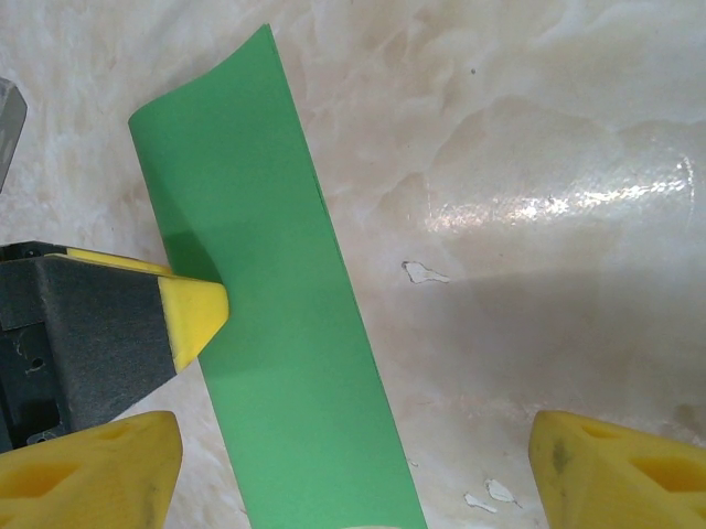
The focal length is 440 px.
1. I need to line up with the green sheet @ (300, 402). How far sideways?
2.4 centimetres left
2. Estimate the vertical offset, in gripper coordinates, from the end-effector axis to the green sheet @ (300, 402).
6.4 centimetres down
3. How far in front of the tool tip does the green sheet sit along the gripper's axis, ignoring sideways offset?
approximately 7.8 centimetres
